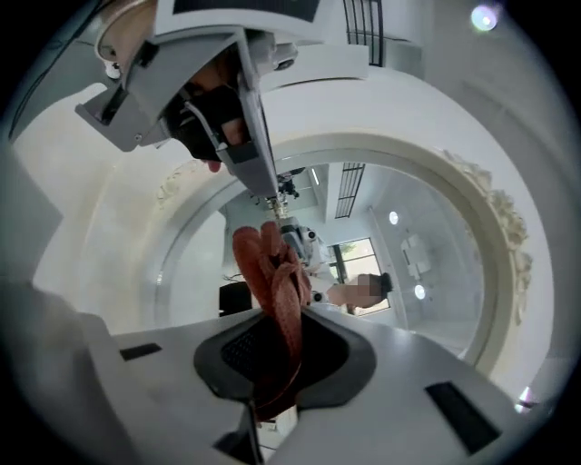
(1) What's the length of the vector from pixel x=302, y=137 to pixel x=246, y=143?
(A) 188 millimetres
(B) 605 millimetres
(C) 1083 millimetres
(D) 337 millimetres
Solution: (A) 188 millimetres
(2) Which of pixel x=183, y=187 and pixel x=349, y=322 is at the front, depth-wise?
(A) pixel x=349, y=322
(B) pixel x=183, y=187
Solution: (A) pixel x=349, y=322
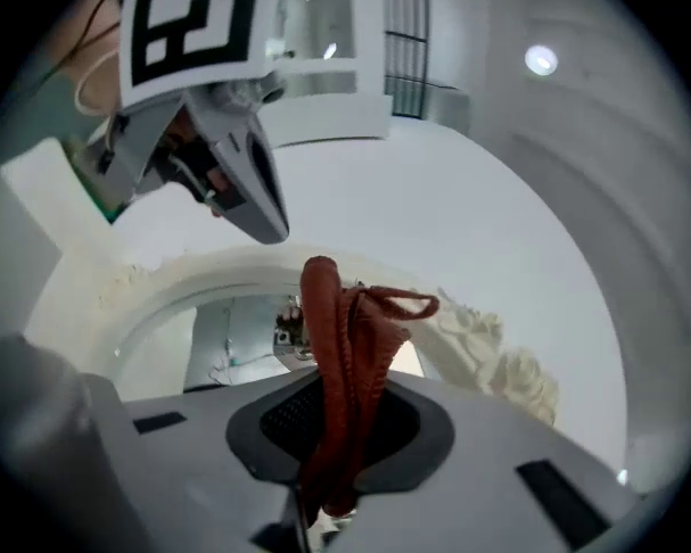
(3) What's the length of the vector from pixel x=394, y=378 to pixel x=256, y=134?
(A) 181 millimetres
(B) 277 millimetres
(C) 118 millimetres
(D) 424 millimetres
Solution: (A) 181 millimetres
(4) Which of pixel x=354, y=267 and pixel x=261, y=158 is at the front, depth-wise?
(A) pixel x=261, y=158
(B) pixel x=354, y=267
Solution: (A) pixel x=261, y=158
